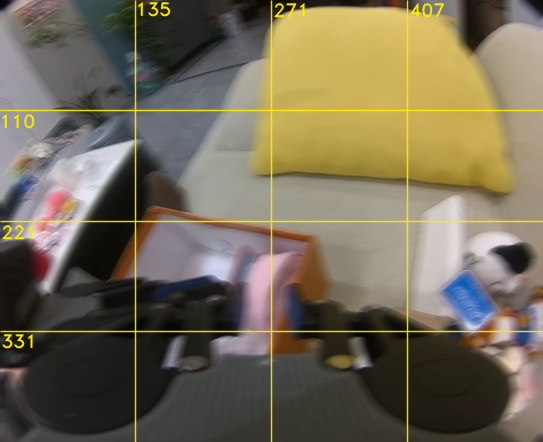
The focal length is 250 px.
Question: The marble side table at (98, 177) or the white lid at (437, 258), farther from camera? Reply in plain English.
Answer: Depth comparison of the marble side table at (98, 177) and the white lid at (437, 258): the farther is the marble side table.

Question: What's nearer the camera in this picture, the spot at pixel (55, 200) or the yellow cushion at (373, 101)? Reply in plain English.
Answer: Out of the spot at pixel (55, 200) and the yellow cushion at (373, 101), closest to the camera is the yellow cushion at (373, 101).

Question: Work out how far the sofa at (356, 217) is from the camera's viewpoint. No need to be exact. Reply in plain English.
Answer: The sofa at (356, 217) sits 358 mm from the camera.

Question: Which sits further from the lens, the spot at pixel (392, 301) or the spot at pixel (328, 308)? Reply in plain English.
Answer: As for the spot at pixel (328, 308) and the spot at pixel (392, 301), the farther away is the spot at pixel (392, 301).

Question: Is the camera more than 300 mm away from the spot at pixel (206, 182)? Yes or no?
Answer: Yes

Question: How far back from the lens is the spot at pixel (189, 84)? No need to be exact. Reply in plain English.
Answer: The spot at pixel (189, 84) lies at roughly 2131 mm from the camera.

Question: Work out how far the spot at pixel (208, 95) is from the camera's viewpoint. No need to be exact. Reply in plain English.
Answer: Seen from the camera, the spot at pixel (208, 95) lies at a depth of 1814 mm.

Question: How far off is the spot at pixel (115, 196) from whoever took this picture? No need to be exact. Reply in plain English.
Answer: The estimated depth of the spot at pixel (115, 196) from the camera is 740 mm.

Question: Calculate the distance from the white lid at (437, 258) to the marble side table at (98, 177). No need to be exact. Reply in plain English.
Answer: The Euclidean distance from the white lid at (437, 258) to the marble side table at (98, 177) measures 957 mm.

